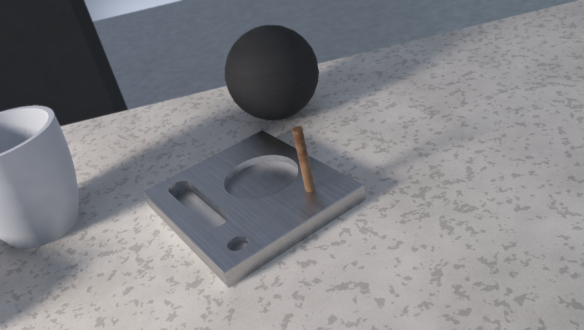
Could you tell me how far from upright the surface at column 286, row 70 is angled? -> 20 deg
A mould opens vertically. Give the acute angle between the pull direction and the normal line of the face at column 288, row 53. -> 51 deg
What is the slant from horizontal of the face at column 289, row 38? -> 37 deg
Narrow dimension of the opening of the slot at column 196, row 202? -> 1.4cm
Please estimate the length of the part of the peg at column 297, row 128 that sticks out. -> 3.8cm
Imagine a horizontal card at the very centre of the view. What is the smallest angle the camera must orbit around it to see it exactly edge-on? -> 32 deg
